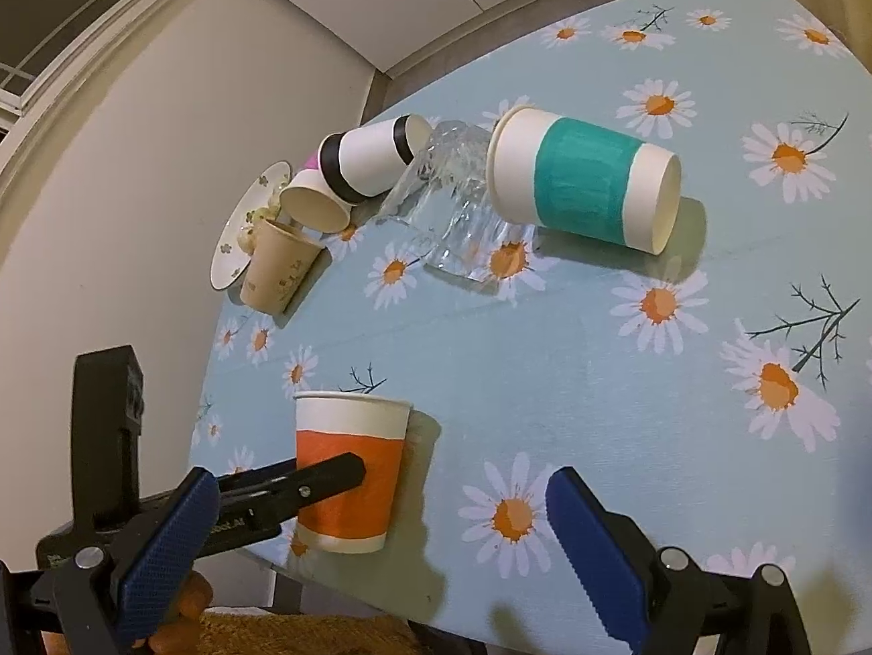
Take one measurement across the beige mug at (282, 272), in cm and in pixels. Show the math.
True size: about 5.7 cm
Edge pixels: (252, 255), (300, 283)
Apparent size = sqrt((300 - 252)^2 + (283 - 255)^2) = 56 px
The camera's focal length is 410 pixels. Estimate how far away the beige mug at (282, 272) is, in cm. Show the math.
Depth = focal length * true size / apparent size = 410 * 5.7 / 56 = 41.7 cm
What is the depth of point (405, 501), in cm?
24.7
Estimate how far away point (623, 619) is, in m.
0.061
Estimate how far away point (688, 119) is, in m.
0.169
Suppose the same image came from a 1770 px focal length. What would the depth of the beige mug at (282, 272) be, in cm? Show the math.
Depth = focal length * true size / apparent size = 1770 * 5.7 / 56 = 180.2 cm
